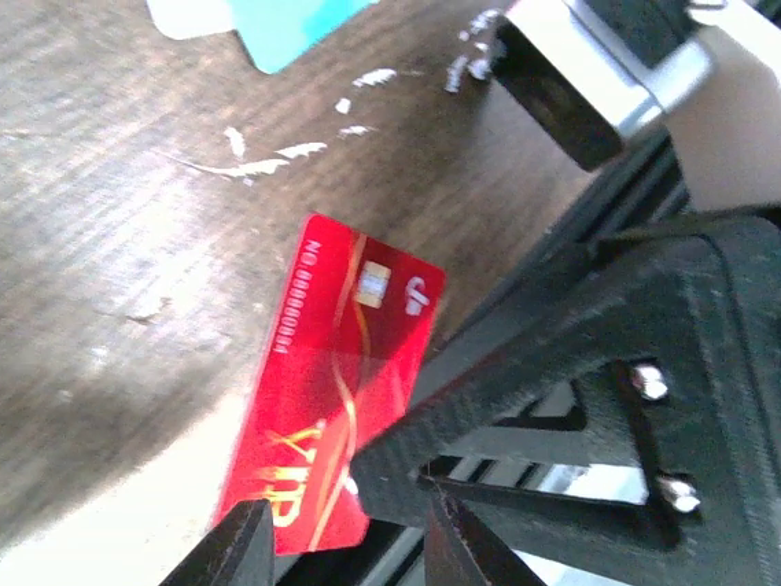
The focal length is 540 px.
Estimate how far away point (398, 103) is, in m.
0.131
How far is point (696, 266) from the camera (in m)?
0.084
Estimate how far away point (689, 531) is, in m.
0.093
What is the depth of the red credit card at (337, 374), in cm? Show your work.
Physical size ≈ 8.5 cm
Opposite edges: (282, 553), (379, 242)
Apparent size = √((379 − 282)² + (553 − 242)²) = 326 px
Distance = focal length × physical size / apparent size = 540 × 8.5 / 326 = 14.1 cm
